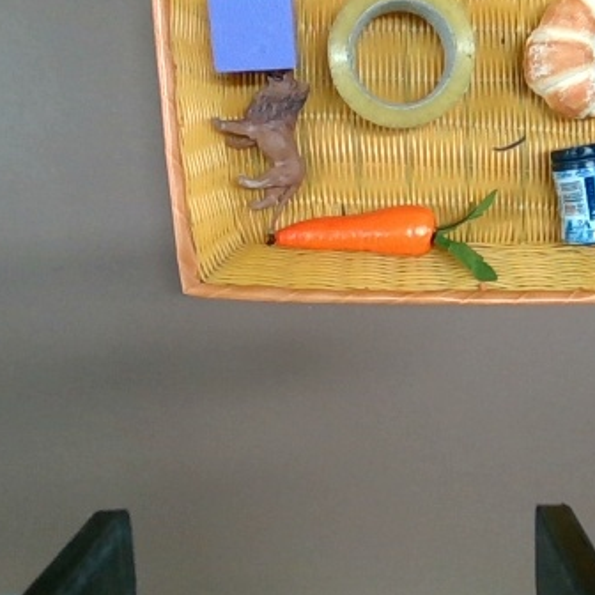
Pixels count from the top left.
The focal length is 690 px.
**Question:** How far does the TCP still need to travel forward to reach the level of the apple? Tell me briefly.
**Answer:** No apple in view, so I can't say.

**Question:** Am I, at my fingertips, closer than 0.2 m to the orange carrot located at <360, 231>? (Y/N)
**Answer:** N.

**Question:** What is the distance between the camera and the brown toy animal? Tell me briefly.
**Answer:** 0.538 m from the camera.

**Question:** Point to the small dark jar.
**Answer:** <585, 192>

